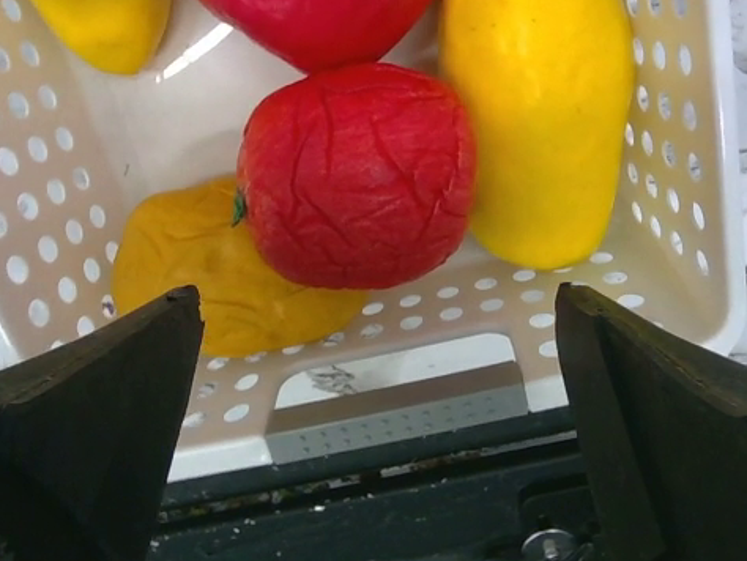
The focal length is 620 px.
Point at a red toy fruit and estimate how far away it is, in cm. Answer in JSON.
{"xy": [356, 156], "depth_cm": 15.1}
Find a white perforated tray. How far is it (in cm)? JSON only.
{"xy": [30, 152], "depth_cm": 19.8}
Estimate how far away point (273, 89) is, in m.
0.23
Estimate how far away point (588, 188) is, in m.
0.19
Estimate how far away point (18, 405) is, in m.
0.08
